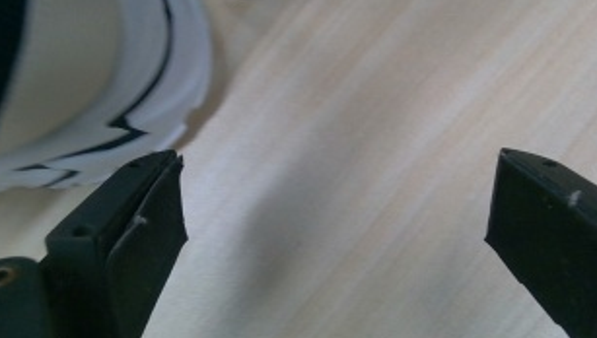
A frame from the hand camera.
Question: Quick sanity check: the point at (263, 53) more than 7 centimetres out from the camera? Yes or no?
Answer: Yes

Question: Determine the distance from the point at (22, 278) to the point at (397, 20). Answer in centimeters.
Answer: 15.2 centimetres

Question: distance from camera to the point at (228, 317), in centimeters?
Answer: 15.3 centimetres

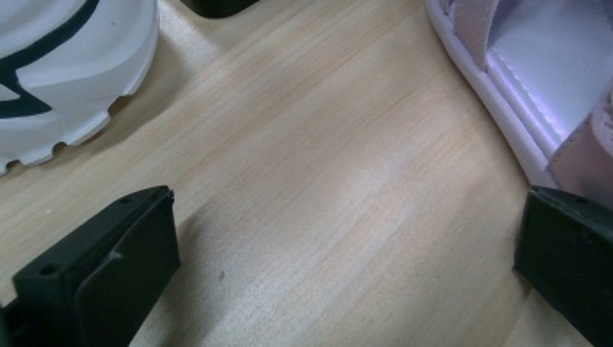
Question: Quick sanity check: the point at (540, 25) more than 6 centimetres out from the camera? Yes or no?
Answer: Yes

Question: Determine the distance from the point at (577, 238) to the point at (300, 44). Answer in centimeters.
Answer: 10.7 centimetres

Question: distance from camera to the point at (579, 284), in centimeters?
Answer: 6.8 centimetres

